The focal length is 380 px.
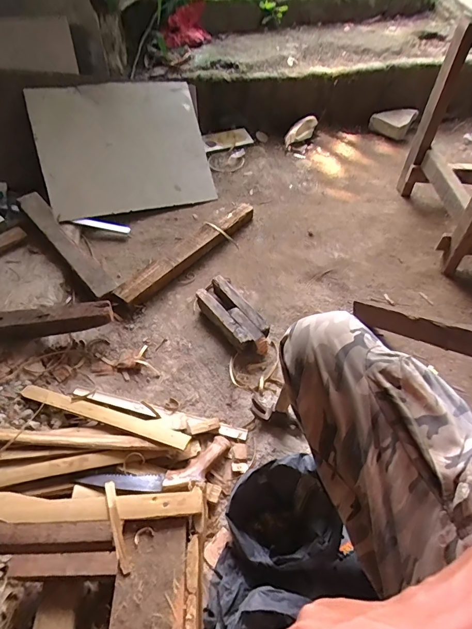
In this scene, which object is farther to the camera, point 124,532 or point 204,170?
point 204,170

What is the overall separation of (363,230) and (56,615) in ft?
3.981

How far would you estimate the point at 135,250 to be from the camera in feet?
3.828

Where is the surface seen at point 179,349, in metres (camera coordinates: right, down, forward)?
(-0.139, 0.087, 0.945)

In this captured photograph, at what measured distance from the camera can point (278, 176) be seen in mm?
1426

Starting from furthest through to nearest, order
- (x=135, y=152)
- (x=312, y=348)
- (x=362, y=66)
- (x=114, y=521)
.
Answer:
(x=362, y=66), (x=135, y=152), (x=312, y=348), (x=114, y=521)

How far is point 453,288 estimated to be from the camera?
42.61 inches

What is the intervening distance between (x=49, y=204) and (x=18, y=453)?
29.85 inches

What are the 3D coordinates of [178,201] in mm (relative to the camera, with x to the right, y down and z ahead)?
(-195, -385, 1311)

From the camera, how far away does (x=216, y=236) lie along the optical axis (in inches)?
45.35

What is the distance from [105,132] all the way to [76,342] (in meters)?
0.734

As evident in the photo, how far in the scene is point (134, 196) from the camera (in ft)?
4.176

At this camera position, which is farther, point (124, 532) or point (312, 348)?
point (312, 348)

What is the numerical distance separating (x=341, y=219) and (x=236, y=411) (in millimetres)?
766

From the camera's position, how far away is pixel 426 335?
836 mm

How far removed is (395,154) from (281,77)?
545 mm

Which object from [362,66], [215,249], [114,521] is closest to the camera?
[114,521]

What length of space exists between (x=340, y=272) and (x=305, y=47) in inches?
46.36

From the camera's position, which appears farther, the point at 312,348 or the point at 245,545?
the point at 245,545

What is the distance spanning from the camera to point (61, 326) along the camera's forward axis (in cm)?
90.2

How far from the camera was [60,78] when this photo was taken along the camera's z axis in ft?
3.961

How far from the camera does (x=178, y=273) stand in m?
1.080

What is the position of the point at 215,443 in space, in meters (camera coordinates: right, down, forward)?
(-0.043, 0.263, 0.785)
